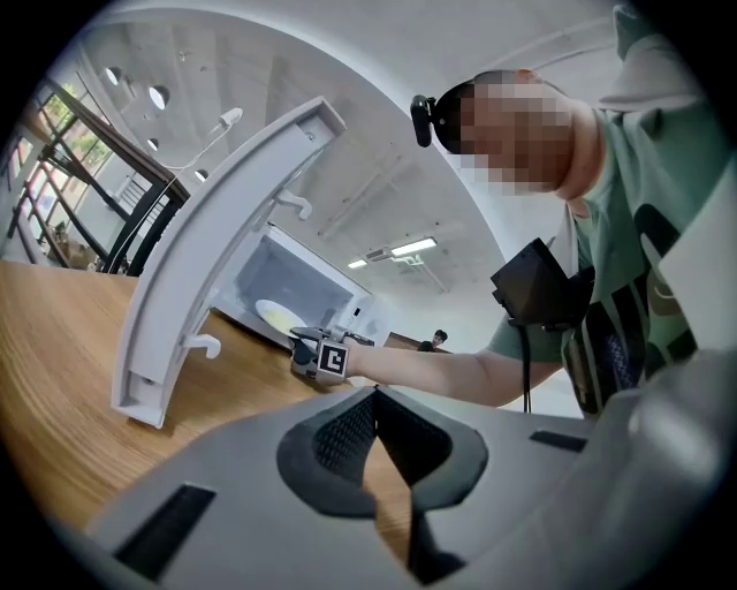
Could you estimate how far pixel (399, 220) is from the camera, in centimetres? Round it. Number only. 321
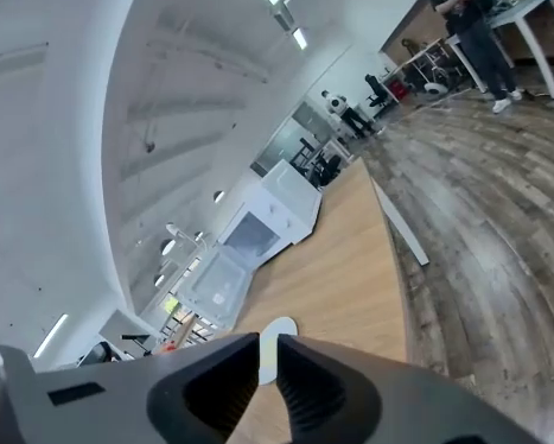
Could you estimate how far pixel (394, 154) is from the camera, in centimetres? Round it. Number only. 231
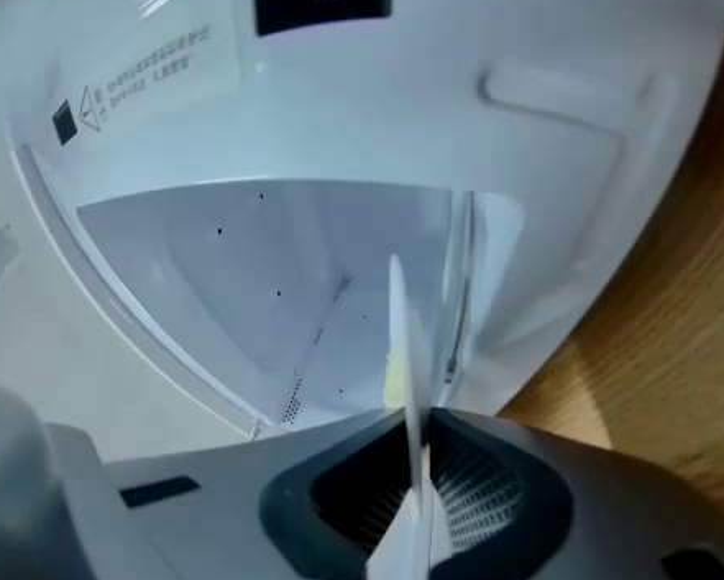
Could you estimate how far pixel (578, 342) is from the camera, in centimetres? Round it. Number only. 8
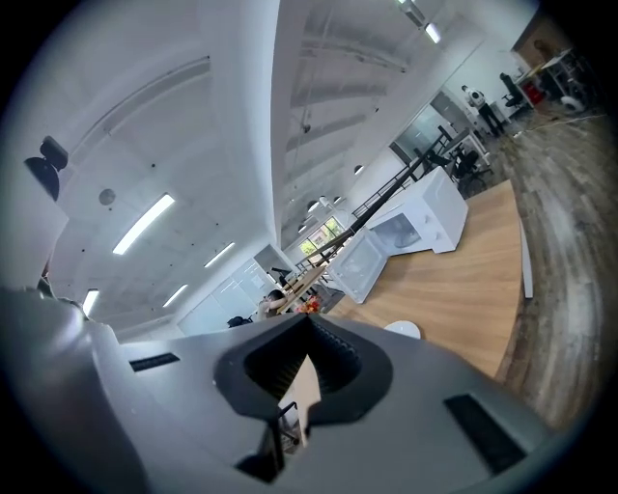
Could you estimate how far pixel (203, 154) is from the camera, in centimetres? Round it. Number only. 208
